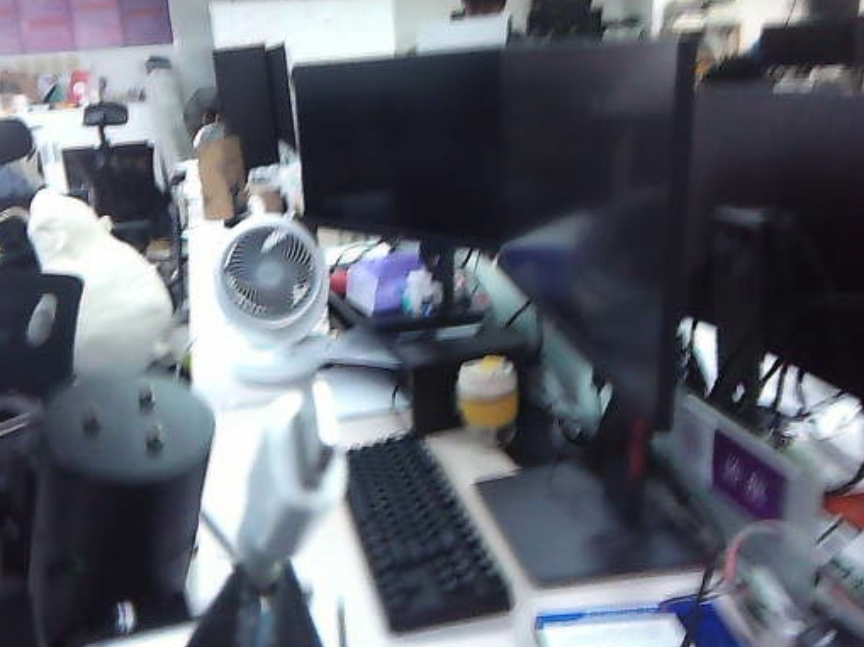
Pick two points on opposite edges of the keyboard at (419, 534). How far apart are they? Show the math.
True size ≈ 14.0 cm
Endpoints: (364, 554), (470, 517)
Apparent size = sqrt((470 - 364)^2 + (554 - 517)^2) = 112 px
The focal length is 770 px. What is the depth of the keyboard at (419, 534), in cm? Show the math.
Depth = focal length * true size / apparent size = 770 * 14.0 / 112 = 96.2 cm
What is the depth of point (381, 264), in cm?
150.2
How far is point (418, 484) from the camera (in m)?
1.048
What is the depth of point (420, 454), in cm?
112.2
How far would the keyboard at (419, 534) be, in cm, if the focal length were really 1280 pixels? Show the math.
Depth = focal length * true size / apparent size = 1280 * 14.0 / 112 = 160.0 cm
